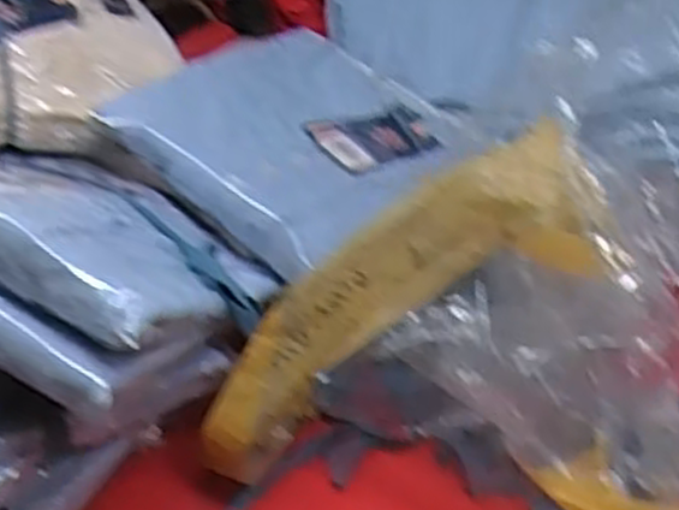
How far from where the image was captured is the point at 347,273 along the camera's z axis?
0.487m

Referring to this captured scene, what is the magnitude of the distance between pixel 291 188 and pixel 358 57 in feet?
0.833

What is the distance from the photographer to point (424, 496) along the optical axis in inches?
22.39

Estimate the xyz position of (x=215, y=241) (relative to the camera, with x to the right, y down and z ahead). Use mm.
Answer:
(-76, -8, 584)

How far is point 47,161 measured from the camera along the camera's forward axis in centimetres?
61.9

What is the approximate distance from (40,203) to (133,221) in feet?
0.198

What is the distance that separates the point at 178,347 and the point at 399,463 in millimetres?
177

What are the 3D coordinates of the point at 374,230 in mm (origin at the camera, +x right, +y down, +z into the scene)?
(17, -12, 476)

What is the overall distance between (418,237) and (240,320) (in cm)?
11.6

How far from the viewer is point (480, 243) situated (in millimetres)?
451

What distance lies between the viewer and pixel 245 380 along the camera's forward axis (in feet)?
1.657

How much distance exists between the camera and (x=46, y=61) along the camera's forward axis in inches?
24.26

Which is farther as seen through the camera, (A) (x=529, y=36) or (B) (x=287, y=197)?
(A) (x=529, y=36)

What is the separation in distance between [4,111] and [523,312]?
0.340 metres

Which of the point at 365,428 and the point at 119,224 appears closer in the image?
the point at 119,224

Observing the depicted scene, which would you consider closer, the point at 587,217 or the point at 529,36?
the point at 587,217

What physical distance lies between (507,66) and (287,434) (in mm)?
347

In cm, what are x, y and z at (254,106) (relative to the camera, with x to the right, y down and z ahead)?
(-6.0, -10.5, 67.8)

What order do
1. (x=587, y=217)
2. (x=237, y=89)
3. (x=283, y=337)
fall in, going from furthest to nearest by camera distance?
(x=237, y=89) → (x=283, y=337) → (x=587, y=217)

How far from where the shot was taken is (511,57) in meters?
0.754

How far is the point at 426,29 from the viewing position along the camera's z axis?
0.776 metres

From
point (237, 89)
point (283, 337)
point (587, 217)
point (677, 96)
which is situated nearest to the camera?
point (587, 217)

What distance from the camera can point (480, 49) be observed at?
29.92 inches
